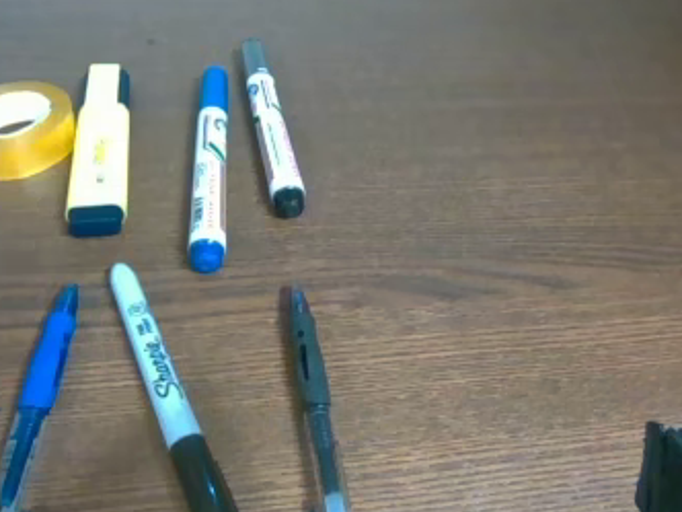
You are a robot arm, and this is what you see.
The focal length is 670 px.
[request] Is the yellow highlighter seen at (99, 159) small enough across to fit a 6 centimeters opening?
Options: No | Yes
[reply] Yes
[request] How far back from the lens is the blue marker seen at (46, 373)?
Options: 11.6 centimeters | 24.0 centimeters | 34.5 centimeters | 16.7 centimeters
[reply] 24.0 centimeters
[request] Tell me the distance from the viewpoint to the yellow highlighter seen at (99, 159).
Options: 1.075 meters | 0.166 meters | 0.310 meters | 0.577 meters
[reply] 0.310 meters
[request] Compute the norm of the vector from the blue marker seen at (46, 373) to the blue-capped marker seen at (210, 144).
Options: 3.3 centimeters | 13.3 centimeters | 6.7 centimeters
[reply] 13.3 centimeters
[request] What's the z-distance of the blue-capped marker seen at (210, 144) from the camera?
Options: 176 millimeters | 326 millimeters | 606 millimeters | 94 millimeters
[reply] 326 millimeters
